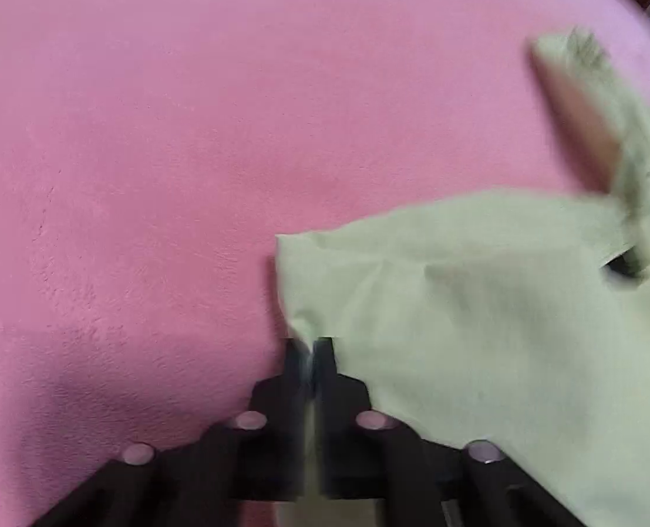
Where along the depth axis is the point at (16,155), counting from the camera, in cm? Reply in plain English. Seen from the camera, the point at (16,155) lies at a depth of 12.5 cm.
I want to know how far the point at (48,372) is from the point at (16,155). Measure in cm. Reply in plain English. Straight-line distance, the point at (48,372) to the point at (16,155): 11.2 cm.
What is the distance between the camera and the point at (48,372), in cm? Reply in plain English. The estimated depth of the point at (48,372) from the camera is 9.7 cm.
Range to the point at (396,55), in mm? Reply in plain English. From where the picture was taken, the point at (396,55) is about 190 mm away.
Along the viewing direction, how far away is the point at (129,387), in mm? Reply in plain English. Seen from the camera, the point at (129,387) lies at a depth of 103 mm.
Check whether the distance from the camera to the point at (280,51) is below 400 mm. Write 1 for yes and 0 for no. 1
